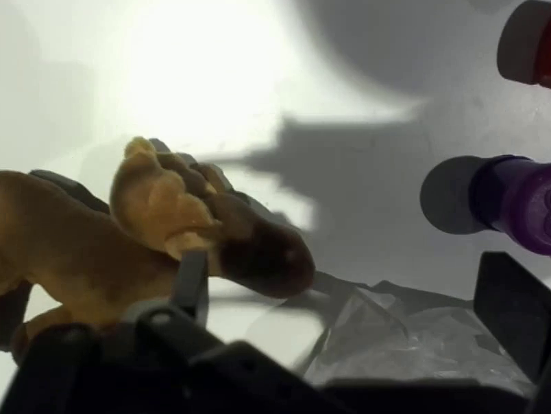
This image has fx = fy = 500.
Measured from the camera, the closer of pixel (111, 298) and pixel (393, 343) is pixel (111, 298).
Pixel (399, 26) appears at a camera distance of 287 mm.
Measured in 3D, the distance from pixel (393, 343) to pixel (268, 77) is 178 mm.
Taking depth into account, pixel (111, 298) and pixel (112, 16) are 160 mm apart.
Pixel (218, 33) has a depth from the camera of 288 mm.
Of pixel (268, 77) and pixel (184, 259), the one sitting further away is pixel (268, 77).
